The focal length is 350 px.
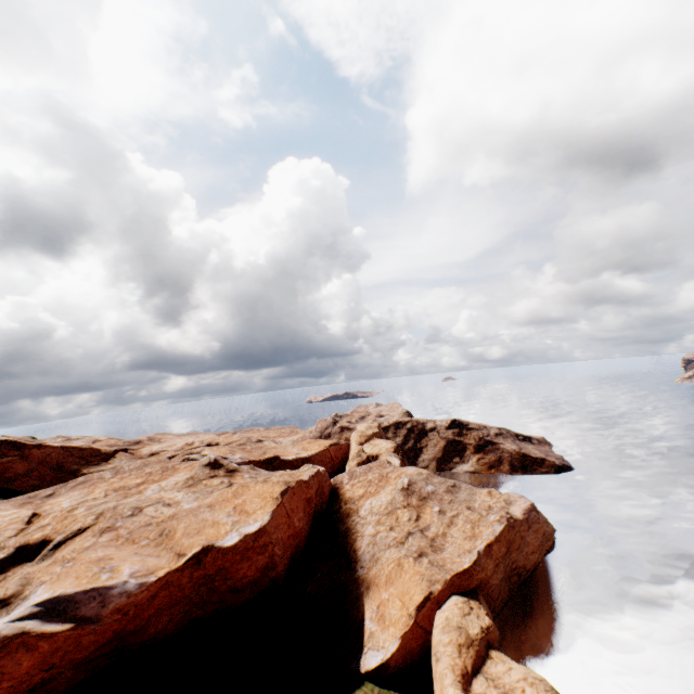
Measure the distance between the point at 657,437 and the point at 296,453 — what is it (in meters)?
79.5

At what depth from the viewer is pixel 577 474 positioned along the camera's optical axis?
6075 centimetres

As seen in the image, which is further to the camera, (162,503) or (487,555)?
(162,503)

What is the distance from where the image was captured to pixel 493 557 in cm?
2986

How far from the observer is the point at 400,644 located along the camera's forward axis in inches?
958

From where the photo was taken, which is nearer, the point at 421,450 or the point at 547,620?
the point at 547,620

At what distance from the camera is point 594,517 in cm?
4538

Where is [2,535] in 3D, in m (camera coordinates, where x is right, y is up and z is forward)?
(-30.80, -16.83, 31.05)

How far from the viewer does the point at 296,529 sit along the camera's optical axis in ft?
113

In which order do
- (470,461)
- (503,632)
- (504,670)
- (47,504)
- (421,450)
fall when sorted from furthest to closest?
(421,450) → (470,461) → (47,504) → (503,632) → (504,670)

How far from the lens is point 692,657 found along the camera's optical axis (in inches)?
972

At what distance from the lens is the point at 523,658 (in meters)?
26.0

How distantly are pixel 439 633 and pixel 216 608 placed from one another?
17.2 meters

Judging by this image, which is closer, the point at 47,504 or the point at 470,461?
the point at 47,504

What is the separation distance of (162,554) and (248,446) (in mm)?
41933

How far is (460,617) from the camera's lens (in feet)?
80.1

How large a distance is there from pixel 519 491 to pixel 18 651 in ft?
195

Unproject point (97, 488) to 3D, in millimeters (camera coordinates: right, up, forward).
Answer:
(-32189, -18224, 44688)

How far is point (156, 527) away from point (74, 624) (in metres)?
11.4

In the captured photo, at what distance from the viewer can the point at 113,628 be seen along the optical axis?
2058cm

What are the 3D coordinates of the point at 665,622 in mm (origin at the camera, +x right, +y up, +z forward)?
(25552, -22157, 27859)

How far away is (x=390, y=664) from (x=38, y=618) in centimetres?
2147

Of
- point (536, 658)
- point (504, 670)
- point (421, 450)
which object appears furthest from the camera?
point (421, 450)
